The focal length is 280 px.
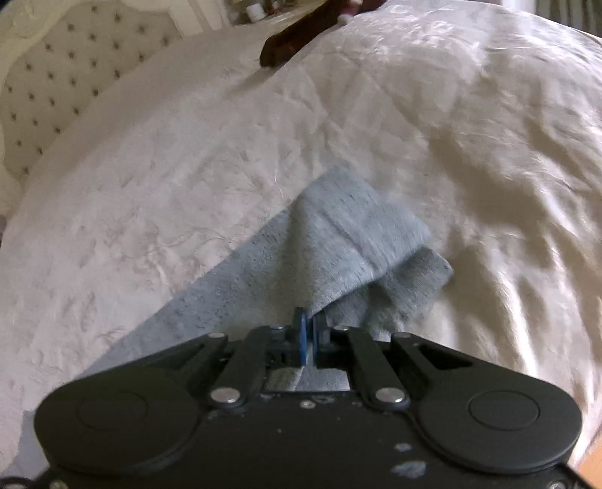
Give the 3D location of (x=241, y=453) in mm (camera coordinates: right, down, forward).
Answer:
(-12, 35, 41)

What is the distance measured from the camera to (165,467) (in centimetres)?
3.4

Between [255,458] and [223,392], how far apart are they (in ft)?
0.07

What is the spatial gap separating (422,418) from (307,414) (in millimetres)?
25

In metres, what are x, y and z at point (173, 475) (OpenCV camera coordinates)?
(-0.023, 0.037, 0.033)

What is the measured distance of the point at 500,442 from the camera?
36 mm

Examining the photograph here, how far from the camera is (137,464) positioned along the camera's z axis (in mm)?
32

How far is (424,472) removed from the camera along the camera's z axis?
0.04m

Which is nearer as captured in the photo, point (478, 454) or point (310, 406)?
point (478, 454)

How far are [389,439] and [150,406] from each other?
5.1 centimetres

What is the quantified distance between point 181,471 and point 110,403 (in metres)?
0.03

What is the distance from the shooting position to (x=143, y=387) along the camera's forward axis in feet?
0.18

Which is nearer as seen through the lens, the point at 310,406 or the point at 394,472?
the point at 394,472

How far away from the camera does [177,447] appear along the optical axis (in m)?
0.04

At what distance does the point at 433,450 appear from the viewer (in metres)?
0.04

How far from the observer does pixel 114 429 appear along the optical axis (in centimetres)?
3.9

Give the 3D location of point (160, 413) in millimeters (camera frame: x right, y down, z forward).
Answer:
(-32, 33, 48)

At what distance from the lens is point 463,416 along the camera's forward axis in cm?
4.6

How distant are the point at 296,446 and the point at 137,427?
0.03 meters
